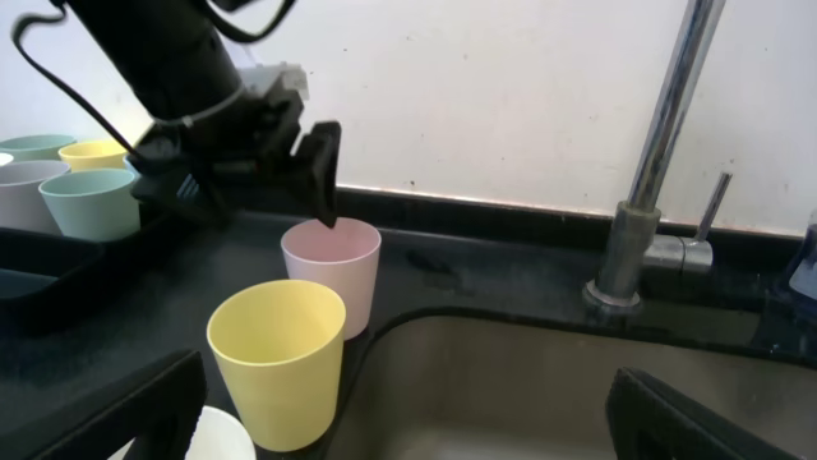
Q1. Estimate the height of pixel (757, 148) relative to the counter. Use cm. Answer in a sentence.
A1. Relative to the counter, the height of pixel (757, 148) is 12.9 centimeters.

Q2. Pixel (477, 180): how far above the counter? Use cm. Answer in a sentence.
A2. Relative to the counter, the height of pixel (477, 180) is 6.7 centimeters.

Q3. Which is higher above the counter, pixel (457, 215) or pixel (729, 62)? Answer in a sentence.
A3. Of pixel (457, 215) and pixel (729, 62), pixel (729, 62) is higher.

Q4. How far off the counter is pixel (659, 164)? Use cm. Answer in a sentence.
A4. Measured up from the counter, pixel (659, 164) is at 13.5 centimeters.

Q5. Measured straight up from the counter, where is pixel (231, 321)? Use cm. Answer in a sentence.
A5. Relative to the counter, the height of pixel (231, 321) is 7.4 centimeters.

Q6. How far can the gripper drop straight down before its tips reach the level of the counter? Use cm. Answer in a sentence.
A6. The tool tip's height over the counter is 16.6 centimeters.

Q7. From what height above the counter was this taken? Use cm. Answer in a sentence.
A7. The lens's height over the counter is 24.0 centimeters.

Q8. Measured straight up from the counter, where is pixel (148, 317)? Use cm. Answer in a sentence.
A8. Measured up from the counter, pixel (148, 317) is at 0.0 centimeters.

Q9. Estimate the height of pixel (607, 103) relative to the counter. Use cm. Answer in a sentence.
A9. Measured up from the counter, pixel (607, 103) is at 16.3 centimeters.

